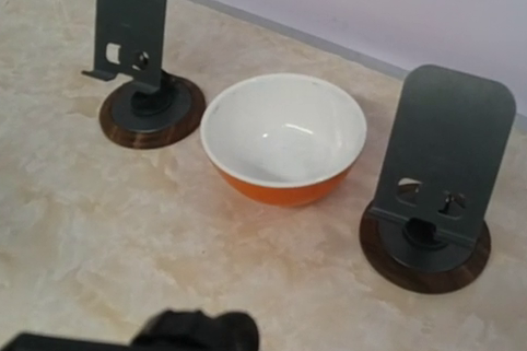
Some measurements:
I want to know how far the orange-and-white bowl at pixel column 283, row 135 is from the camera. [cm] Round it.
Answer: Roughly 44 centimetres
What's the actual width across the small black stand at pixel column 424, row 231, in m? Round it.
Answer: Roughly 0.07 metres
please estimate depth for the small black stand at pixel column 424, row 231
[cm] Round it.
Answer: Roughly 38 centimetres
